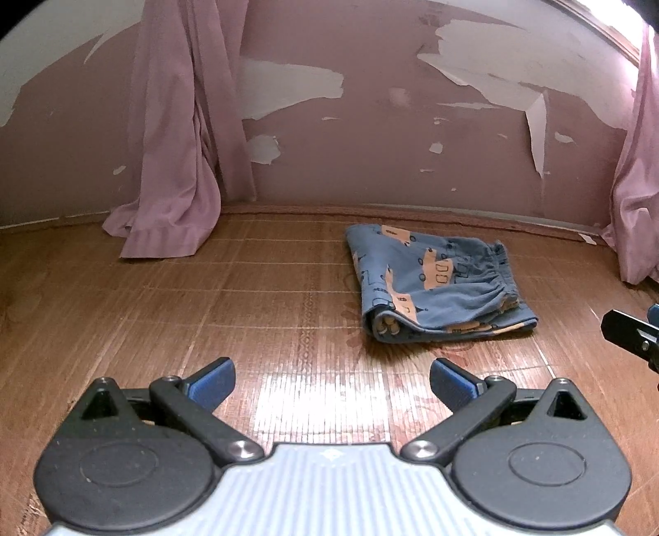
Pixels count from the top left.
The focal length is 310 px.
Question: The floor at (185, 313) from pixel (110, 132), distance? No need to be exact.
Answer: Straight line: 21 in.

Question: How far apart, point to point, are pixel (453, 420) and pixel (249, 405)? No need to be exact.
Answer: About 8 in apart.

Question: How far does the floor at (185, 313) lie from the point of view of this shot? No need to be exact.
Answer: Roughly 12 in.

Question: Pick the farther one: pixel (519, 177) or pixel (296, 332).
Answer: It's pixel (519, 177).

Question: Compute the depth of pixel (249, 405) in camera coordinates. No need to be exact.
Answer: 9 in or so.

